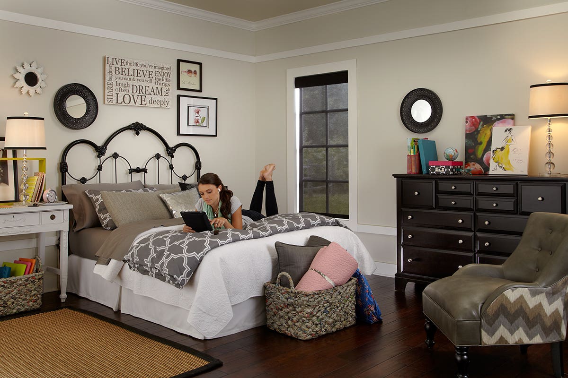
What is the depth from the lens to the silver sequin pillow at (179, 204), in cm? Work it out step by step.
Edges: (163, 202), (199, 195)
Real size parallel to the image plane: about 32.4 cm
Size in the image = sqrt((199 - 163)^2 + (202 - 195)^2) = 37 px
Focal length: about 520 px
Depth = focal length * real size / size in the image = 520 * 32.4 / 37 = 455.4 cm
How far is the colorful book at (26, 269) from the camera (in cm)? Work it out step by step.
Edges: (14, 262), (31, 262)
Real size parallel to the image plane: about 13.6 cm
Size in the image = 31 - 14 = 17 px
Depth = focal length * real size / size in the image = 520 * 13.6 / 17 = 416.0 cm
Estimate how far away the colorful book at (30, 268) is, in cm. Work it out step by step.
Edges: (17, 260), (36, 260)
Real size parallel to the image plane: about 14.7 cm
Size in the image = 36 - 17 = 19 px
Depth = focal length * real size / size in the image = 520 * 14.7 / 19 = 402.3 cm
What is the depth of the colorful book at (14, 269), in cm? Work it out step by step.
Edges: (2, 265), (26, 267)
Real size parallel to the image plane: about 18.7 cm
Size in the image = sqrt((26 - 2)^2 + (267 - 265)^2) = 24 px
Depth = focal length * real size / size in the image = 520 * 18.7 / 24 = 405.2 cm
